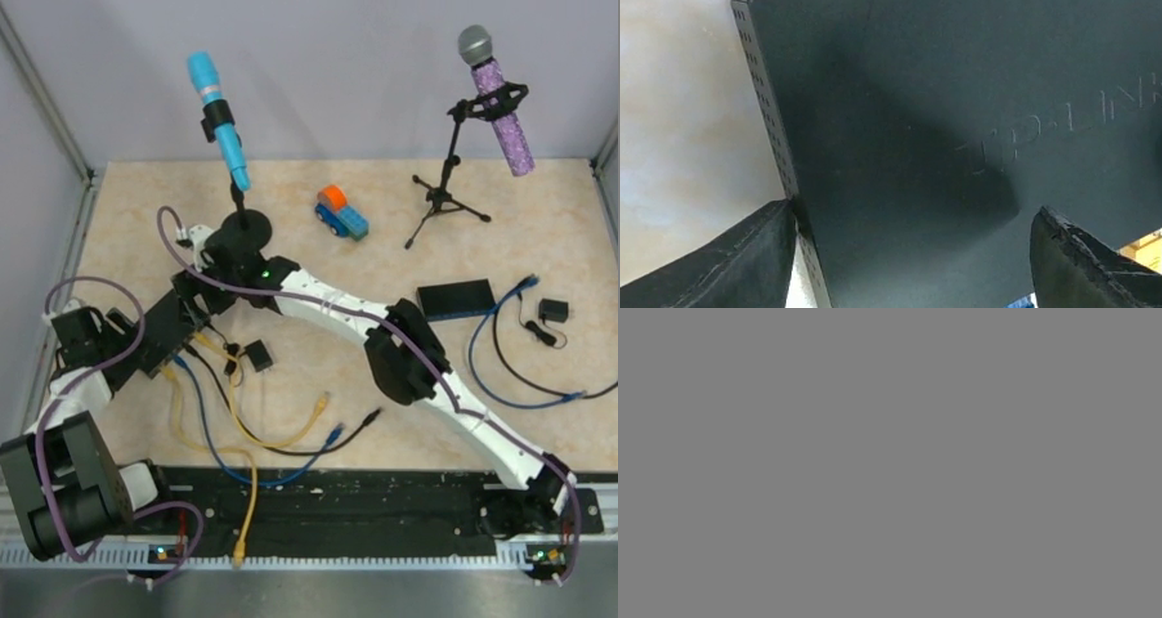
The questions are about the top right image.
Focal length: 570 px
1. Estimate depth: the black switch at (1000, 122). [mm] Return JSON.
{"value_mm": 144}
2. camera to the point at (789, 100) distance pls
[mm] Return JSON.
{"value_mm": 121}
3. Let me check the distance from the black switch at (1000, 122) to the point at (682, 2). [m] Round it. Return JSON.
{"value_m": 0.08}
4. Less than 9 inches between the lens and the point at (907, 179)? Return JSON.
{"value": true}
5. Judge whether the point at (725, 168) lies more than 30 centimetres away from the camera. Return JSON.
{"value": false}
